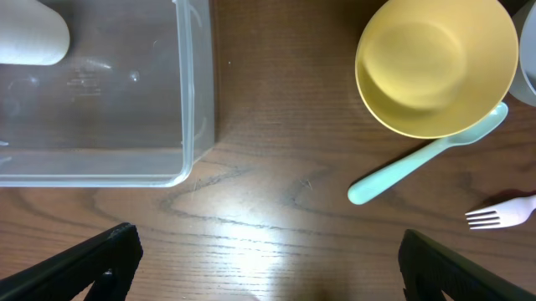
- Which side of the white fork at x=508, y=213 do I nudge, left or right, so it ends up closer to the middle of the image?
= right
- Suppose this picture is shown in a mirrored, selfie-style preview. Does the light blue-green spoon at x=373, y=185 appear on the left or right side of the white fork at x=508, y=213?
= right
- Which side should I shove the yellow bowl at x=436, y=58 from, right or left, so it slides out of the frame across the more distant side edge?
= right
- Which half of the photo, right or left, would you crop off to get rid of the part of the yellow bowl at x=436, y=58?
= right
